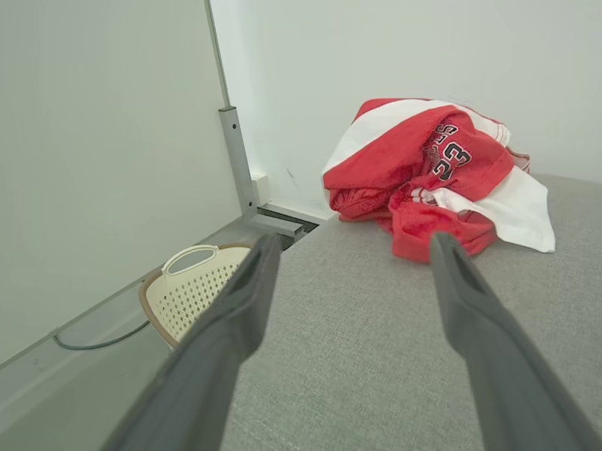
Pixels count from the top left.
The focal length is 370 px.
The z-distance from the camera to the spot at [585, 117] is 0.558 meters.
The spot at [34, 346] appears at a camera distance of 0.745 meters.
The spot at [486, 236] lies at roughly 0.323 meters from the camera.
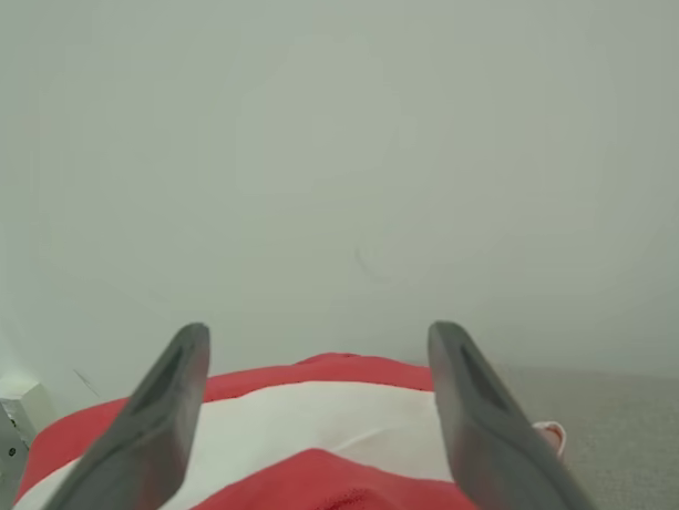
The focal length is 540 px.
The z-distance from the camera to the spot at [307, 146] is 0.520 meters.
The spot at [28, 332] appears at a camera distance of 0.743 meters.
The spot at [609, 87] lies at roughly 0.427 meters from the camera.
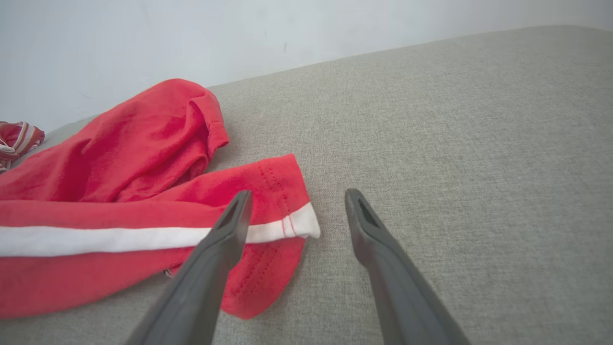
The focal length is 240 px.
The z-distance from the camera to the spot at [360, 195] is 0.105 meters.
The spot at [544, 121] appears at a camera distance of 0.156 meters.
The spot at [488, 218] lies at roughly 0.122 meters from the camera.
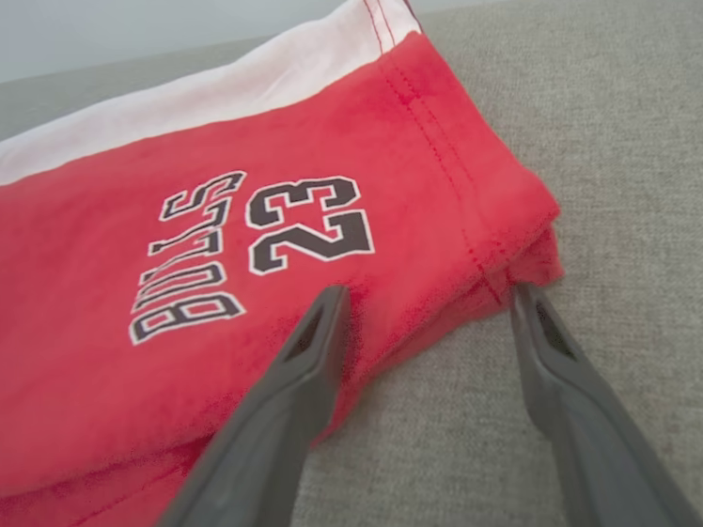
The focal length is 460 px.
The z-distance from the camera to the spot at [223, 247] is 0.144 meters.
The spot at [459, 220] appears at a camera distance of 0.116 meters.
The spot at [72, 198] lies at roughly 0.178 meters from the camera.
